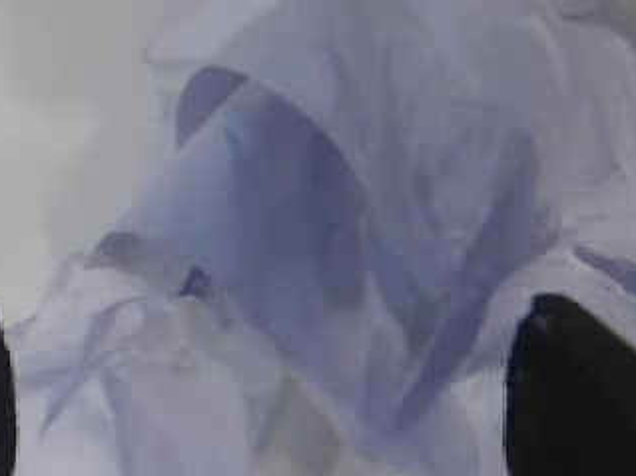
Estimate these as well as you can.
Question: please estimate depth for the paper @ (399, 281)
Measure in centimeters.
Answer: Close to 13.4 cm.

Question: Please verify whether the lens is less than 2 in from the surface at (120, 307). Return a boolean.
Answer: False

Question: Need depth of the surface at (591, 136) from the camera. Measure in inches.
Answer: Approximately 6.6 in.

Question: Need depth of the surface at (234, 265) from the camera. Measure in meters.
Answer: Estimated at 0.118 m.

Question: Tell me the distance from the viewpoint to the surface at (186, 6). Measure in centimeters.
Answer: The surface at (186, 6) sits about 19.3 cm away.

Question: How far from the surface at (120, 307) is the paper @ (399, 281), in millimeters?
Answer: I get 44 mm.

